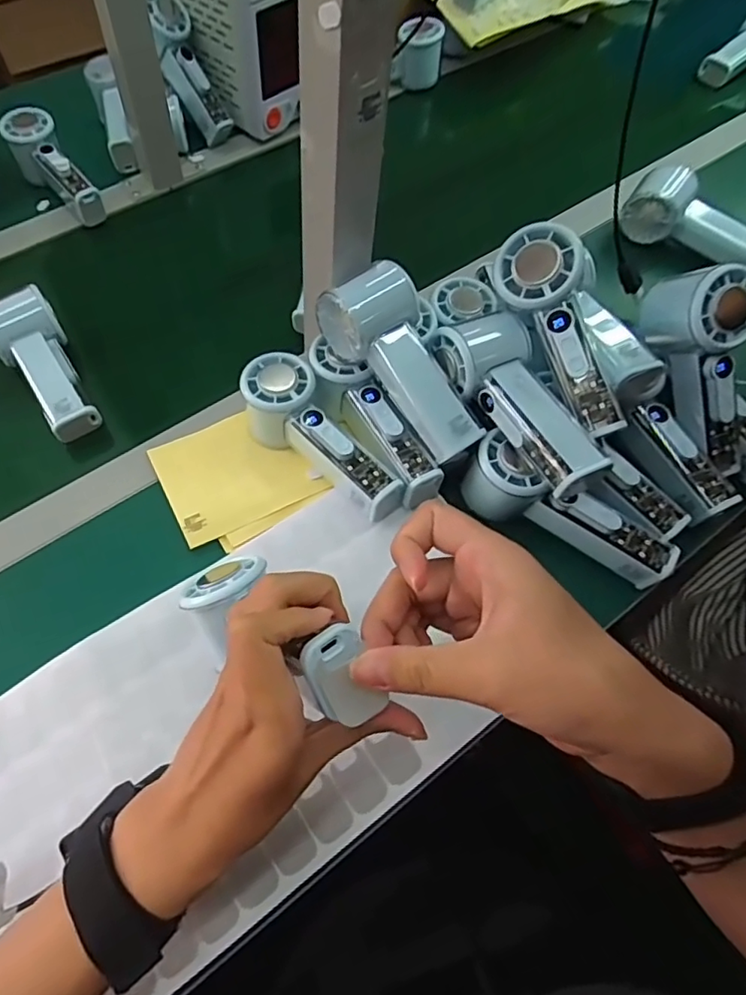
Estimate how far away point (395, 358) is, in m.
0.391
